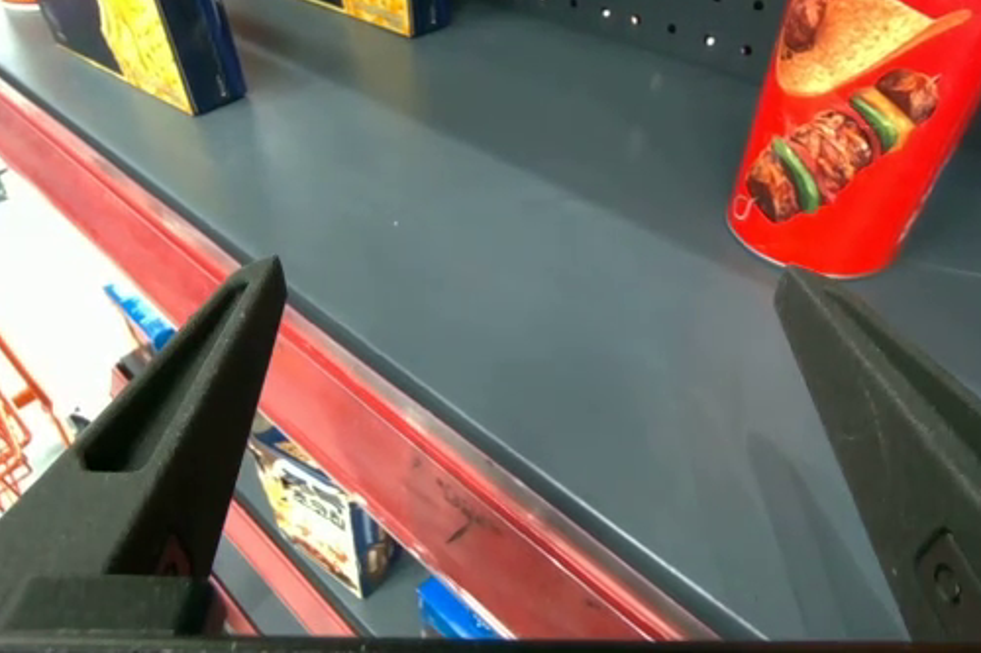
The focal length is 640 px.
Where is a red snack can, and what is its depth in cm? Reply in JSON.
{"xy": [905, 14], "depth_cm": 18.8}
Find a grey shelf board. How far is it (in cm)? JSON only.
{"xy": [477, 171], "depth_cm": 33.2}
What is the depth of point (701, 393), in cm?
21.9
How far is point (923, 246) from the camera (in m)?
0.271
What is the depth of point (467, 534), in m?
0.199
